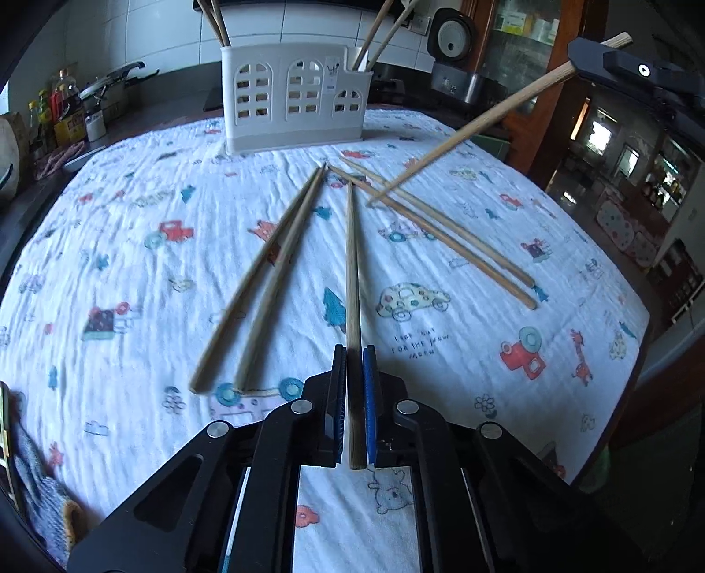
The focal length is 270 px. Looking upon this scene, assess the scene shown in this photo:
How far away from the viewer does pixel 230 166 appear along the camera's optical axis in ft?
0.862

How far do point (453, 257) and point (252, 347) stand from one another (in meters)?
0.159

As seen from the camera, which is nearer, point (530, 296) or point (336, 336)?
point (336, 336)

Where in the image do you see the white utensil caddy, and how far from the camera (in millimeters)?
(292, 102), 268 millimeters

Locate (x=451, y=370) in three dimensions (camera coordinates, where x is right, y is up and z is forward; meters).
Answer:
(0.054, -0.047, 0.140)

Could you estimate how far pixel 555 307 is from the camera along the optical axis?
7.33 inches

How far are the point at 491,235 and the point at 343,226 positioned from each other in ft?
0.472

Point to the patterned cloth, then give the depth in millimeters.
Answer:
(131, 273), 150 millimeters

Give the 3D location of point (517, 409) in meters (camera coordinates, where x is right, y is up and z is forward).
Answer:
(0.095, -0.073, 0.127)

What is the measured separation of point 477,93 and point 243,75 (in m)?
0.954

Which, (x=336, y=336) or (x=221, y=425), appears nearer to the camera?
(x=221, y=425)

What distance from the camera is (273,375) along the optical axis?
12.7 cm

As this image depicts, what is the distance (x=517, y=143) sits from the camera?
88.4 centimetres

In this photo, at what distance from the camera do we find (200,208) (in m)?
0.206

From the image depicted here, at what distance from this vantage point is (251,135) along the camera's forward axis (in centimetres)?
28.1

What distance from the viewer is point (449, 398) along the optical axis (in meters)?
0.129

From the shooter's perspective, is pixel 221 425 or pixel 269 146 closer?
pixel 221 425

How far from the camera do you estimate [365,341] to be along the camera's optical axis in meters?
0.147

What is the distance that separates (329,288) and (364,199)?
0.110m
